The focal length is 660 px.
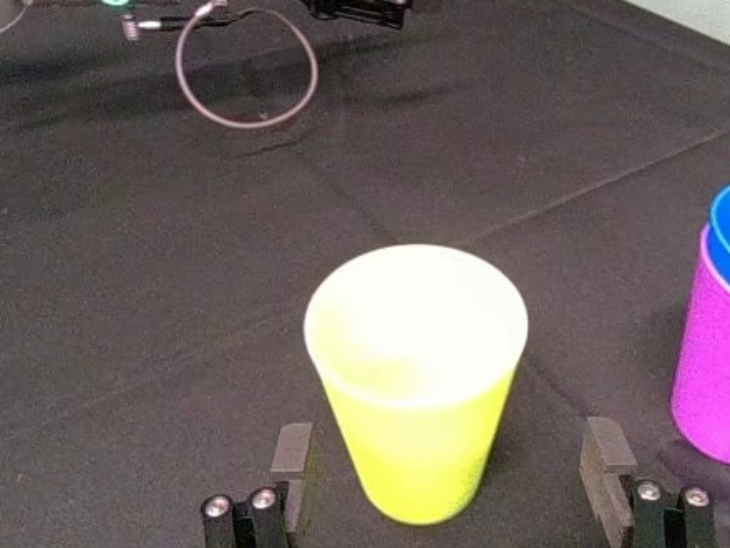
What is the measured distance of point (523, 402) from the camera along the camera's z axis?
0.261 meters

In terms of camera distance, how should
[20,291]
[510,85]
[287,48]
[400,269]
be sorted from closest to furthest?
1. [400,269]
2. [20,291]
3. [510,85]
4. [287,48]

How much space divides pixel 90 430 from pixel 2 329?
0.083 meters

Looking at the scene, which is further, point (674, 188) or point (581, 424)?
point (674, 188)

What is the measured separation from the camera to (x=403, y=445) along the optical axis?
0.184 metres

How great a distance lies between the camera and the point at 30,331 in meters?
0.310

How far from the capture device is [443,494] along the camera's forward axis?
0.211 meters

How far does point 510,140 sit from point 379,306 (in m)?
0.236

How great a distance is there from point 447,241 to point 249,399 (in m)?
0.132

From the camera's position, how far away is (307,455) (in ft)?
0.558

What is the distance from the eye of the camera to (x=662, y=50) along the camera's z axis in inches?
19.43

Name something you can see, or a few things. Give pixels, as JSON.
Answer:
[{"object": "yellow-green cup", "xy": [415, 377]}]

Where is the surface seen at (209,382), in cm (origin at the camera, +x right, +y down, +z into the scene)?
(-6.5, 4.6, 28.1)

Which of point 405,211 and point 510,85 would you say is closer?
point 405,211

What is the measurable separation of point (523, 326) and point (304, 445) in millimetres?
68

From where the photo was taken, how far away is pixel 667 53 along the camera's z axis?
0.488 metres

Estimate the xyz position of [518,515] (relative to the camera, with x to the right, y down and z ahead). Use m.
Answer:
(0.054, 0.085, 0.226)

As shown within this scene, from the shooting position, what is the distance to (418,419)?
0.170 meters
